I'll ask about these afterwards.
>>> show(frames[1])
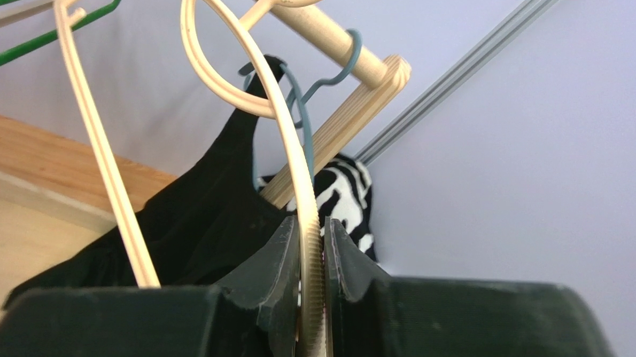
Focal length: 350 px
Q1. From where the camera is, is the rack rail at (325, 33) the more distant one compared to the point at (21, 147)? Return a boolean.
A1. false

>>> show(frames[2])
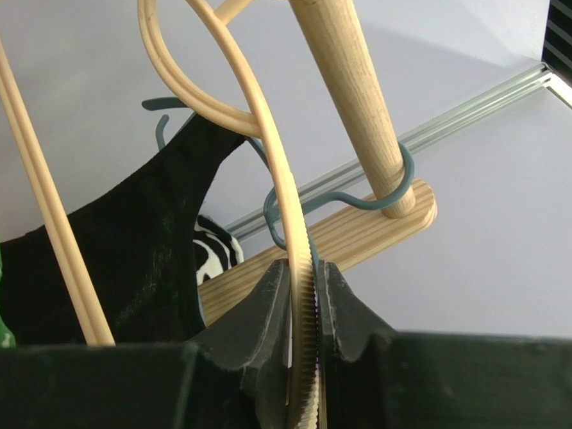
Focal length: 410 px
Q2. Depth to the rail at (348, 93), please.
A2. 225 mm

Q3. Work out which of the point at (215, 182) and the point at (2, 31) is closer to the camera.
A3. the point at (2, 31)

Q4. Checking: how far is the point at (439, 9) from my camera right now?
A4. 568 mm

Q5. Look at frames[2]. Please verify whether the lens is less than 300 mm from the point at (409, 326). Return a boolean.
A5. false

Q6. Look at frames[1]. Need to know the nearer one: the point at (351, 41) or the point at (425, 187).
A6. the point at (351, 41)

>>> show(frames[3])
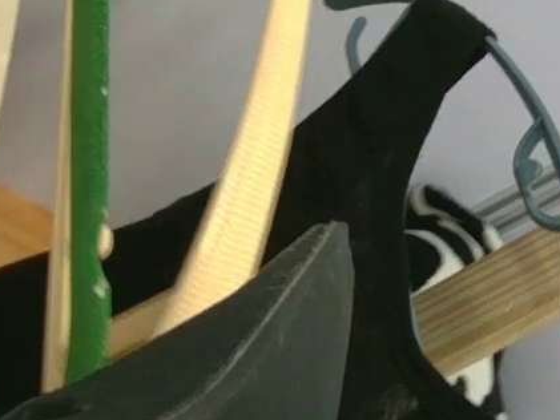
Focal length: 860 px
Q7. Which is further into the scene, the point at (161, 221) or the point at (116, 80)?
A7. the point at (116, 80)

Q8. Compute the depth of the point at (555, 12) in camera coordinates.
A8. 688 mm

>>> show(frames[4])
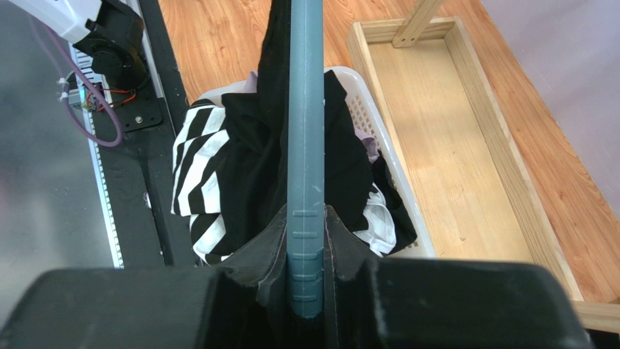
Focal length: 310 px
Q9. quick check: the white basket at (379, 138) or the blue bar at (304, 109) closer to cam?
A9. the blue bar

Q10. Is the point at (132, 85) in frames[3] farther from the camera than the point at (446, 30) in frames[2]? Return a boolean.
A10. true

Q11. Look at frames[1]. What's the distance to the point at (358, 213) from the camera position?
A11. 714 mm

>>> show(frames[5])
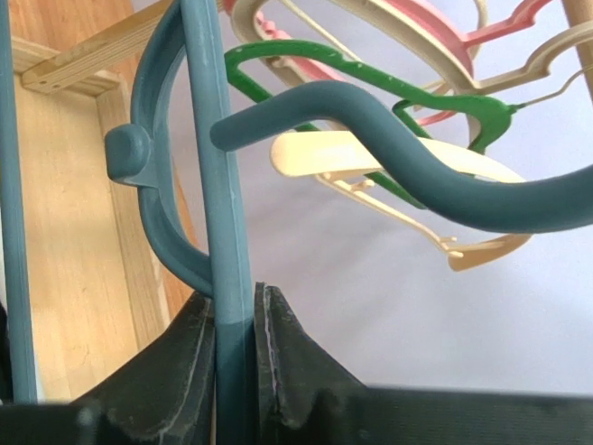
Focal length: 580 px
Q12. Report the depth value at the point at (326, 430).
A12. 33 mm

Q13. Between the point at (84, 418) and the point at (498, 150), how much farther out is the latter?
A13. 704 mm

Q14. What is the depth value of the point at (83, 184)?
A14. 703 mm

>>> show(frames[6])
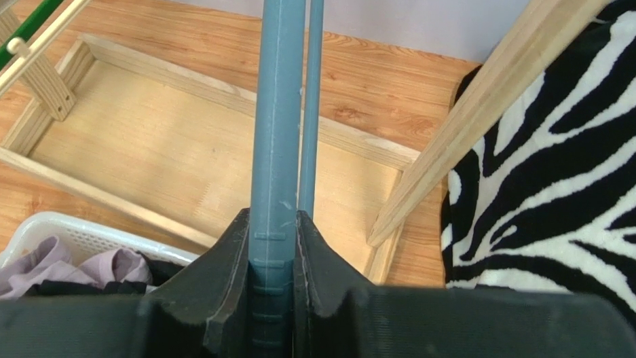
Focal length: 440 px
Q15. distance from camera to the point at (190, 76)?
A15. 647 mm

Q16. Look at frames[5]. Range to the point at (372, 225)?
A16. 800 mm

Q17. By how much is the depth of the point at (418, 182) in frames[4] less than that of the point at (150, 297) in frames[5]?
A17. 162 mm

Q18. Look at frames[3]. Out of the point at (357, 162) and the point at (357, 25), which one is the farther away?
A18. the point at (357, 25)

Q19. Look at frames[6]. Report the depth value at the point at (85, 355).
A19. 30 mm

